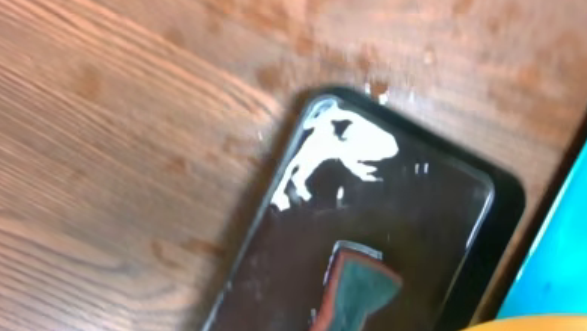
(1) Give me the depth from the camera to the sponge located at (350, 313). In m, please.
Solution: 0.389 m
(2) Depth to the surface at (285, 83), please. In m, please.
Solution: 0.380 m
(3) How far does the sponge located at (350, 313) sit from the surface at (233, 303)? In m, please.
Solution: 0.094 m
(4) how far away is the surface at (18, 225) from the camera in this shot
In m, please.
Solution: 0.363 m
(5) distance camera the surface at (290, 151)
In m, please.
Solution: 0.378 m
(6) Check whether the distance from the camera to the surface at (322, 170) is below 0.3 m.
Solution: no
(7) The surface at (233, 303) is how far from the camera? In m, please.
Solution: 0.378 m
